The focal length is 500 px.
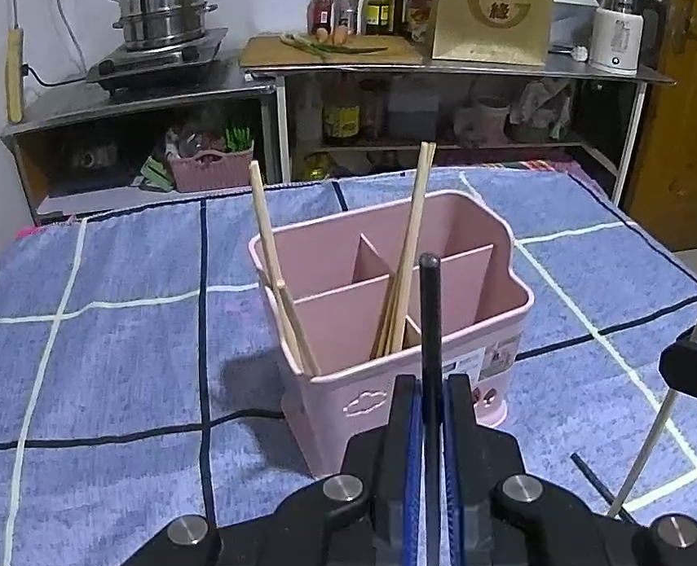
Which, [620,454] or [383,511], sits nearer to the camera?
[383,511]

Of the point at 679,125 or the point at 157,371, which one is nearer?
the point at 157,371

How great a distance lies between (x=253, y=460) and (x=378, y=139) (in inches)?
53.09

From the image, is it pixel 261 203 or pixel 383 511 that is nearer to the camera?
pixel 383 511

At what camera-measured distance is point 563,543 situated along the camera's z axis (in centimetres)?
6.2

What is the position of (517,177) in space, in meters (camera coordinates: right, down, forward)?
(0.222, -0.141, 0.629)

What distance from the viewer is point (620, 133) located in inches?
52.73

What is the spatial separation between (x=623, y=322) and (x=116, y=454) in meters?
0.435

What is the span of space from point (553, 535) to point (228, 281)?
0.441 metres

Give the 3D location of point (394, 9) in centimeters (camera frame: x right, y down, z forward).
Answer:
(11.3, -83.1, 136.1)

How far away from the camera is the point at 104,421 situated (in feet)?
1.134

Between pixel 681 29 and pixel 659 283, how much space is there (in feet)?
3.946

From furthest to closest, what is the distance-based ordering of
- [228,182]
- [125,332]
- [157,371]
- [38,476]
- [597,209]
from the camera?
[228,182], [597,209], [125,332], [157,371], [38,476]

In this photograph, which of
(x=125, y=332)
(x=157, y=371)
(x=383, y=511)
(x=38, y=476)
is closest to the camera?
(x=383, y=511)

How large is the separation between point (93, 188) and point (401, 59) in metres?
0.897

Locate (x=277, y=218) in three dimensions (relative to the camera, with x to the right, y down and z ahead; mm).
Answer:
(-80, -71, 554)

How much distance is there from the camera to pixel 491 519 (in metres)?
0.074

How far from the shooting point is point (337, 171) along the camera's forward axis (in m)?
1.628

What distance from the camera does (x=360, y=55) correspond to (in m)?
1.120

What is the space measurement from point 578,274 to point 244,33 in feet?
4.428

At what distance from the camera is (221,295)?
463 millimetres

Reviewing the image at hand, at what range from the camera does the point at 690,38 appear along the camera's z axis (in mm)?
1126

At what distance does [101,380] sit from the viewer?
0.377 metres
